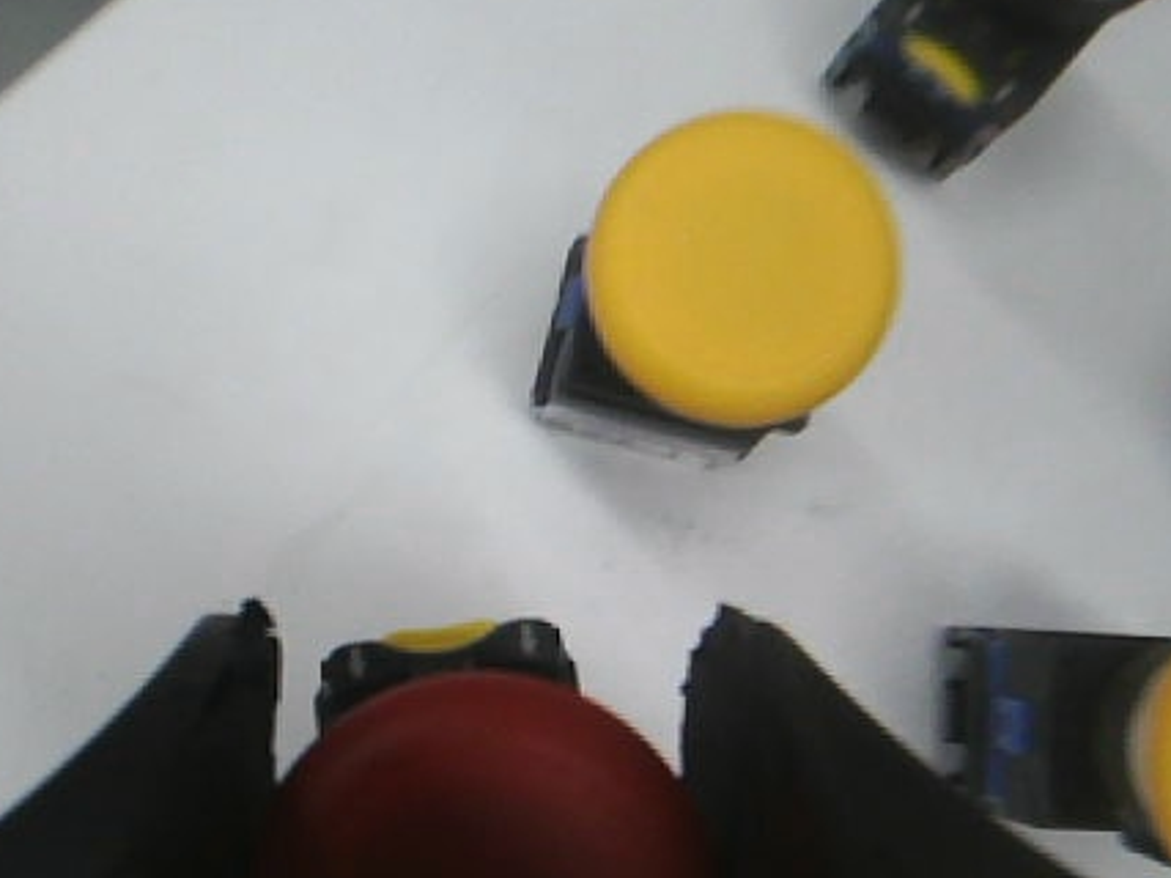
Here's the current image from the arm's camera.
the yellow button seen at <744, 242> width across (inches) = 1.5
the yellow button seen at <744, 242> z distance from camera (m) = 0.161
